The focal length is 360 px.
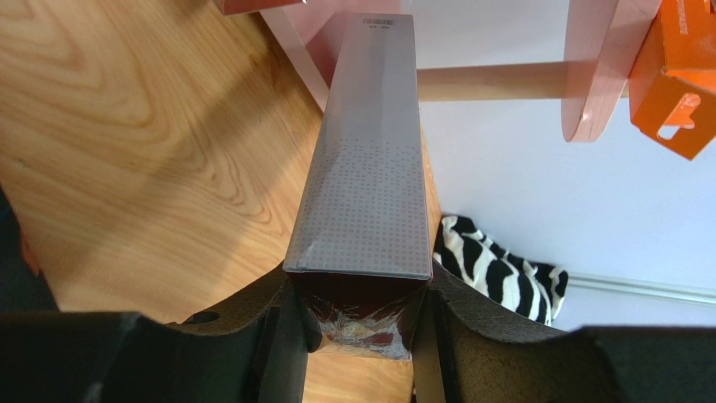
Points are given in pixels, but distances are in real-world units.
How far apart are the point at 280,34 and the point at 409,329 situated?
174mm

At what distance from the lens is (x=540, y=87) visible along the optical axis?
0.297 m

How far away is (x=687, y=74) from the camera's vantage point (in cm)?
13.4

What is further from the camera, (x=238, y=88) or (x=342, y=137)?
(x=238, y=88)

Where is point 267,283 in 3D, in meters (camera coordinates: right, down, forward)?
(-0.025, 0.021, 0.096)

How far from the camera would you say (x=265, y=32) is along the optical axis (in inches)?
8.60

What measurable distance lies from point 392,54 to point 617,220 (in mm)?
696

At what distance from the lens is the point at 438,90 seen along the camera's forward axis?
32.8cm

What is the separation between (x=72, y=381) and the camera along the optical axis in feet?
0.098

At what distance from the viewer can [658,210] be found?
62.9cm

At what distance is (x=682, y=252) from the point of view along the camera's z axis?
71.5 centimetres

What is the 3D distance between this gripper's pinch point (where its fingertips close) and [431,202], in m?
0.583

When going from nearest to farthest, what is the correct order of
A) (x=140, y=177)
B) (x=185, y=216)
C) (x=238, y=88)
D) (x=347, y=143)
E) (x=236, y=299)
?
(x=236, y=299)
(x=347, y=143)
(x=140, y=177)
(x=185, y=216)
(x=238, y=88)

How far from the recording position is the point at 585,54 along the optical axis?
0.210 m

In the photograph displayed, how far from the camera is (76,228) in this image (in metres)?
0.131

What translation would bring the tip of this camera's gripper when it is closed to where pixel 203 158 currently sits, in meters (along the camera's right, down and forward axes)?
(-0.080, -0.043, 0.034)

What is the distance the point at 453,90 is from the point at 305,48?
0.160 meters

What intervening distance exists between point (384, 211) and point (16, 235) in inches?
4.32

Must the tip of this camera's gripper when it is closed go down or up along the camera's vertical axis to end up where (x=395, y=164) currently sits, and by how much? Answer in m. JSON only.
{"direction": "up", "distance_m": 0.033}

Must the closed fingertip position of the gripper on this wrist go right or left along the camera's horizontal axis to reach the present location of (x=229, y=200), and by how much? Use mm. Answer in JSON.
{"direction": "left", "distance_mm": 74}

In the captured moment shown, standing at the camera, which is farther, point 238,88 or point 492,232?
point 492,232

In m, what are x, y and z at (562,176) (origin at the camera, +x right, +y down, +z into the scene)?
(0.340, -0.049, 0.616)

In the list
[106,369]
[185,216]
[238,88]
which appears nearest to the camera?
[106,369]

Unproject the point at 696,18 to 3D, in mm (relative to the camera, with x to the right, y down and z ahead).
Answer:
(130, -73, 141)

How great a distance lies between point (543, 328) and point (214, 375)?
0.057 meters

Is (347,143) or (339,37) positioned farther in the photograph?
(339,37)

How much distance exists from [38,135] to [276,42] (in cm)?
14.7
